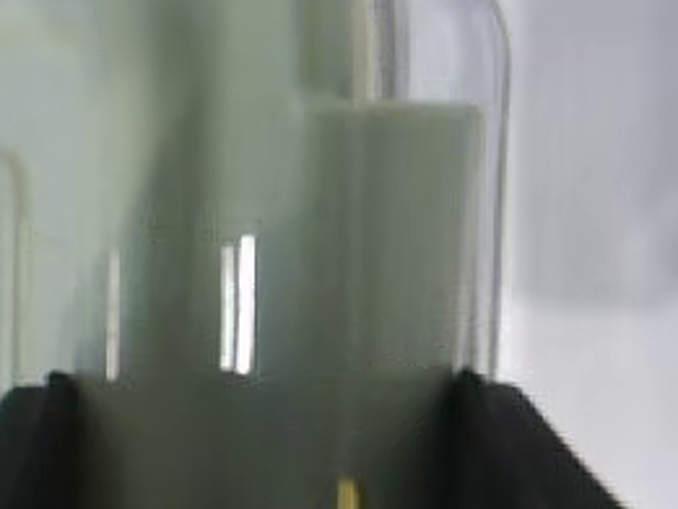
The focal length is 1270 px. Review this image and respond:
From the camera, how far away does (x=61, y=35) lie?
0.373 ft

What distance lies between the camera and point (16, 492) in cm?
9.3

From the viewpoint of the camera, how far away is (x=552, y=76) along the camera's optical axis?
0.24 m

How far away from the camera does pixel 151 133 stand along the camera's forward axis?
107 millimetres

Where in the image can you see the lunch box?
(79, 89)

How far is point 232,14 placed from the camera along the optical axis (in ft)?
0.34

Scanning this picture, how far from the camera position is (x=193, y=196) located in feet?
0.35

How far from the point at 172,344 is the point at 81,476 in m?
0.01

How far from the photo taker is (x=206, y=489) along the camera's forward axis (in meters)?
0.11

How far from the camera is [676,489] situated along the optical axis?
0.768ft

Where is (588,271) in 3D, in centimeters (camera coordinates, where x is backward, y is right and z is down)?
(-24.1, 4.6, 0.3)

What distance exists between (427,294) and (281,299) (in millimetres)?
13

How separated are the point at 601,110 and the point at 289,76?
0.472 ft

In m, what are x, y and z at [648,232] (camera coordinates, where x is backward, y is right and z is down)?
(-0.233, 0.055, -0.004)

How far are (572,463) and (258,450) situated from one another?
0.03 m
